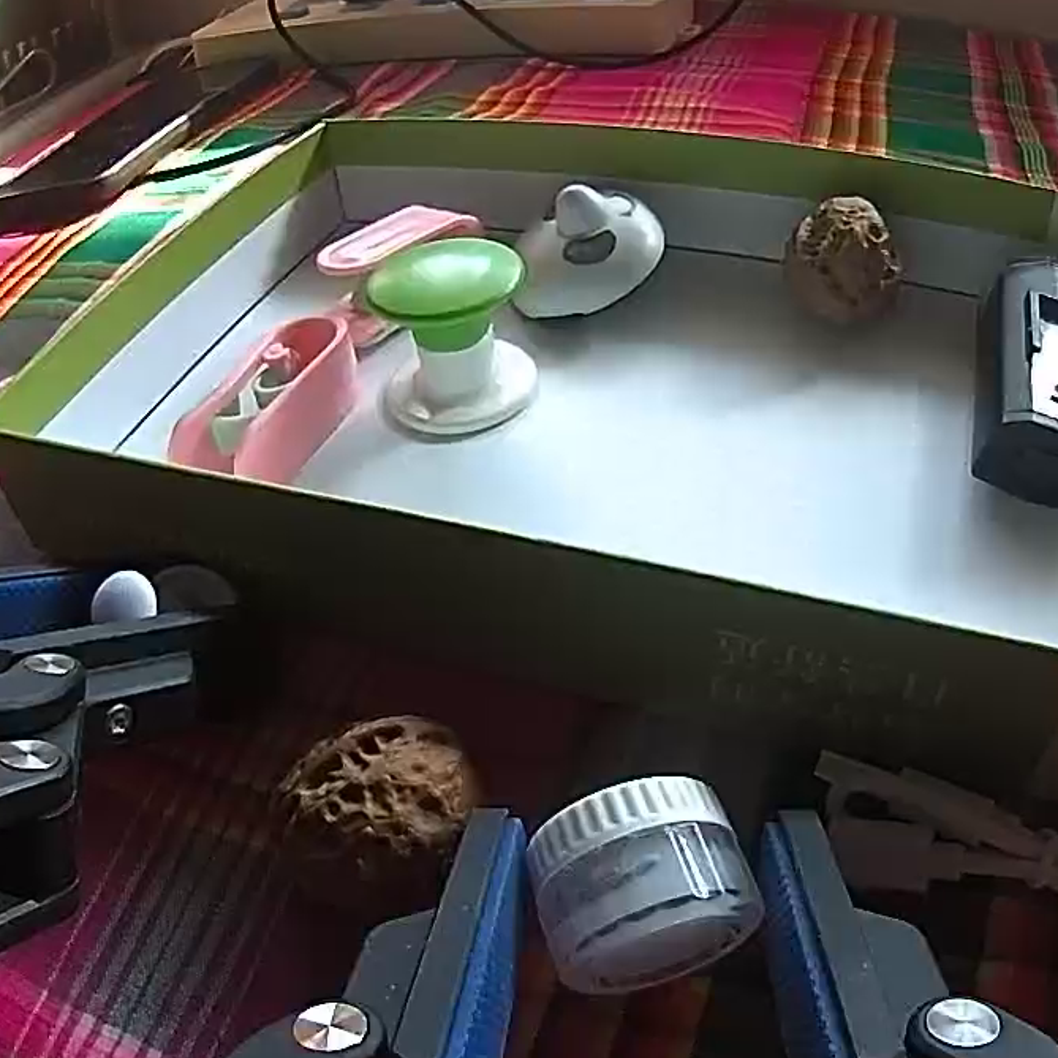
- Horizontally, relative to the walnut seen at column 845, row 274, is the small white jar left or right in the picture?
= left
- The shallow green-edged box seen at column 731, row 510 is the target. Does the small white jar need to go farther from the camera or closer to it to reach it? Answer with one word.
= farther
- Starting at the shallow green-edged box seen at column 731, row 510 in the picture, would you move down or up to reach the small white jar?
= down
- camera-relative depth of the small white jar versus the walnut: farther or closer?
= closer
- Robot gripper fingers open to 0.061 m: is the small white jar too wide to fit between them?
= No.
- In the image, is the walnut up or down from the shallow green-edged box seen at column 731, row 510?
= up
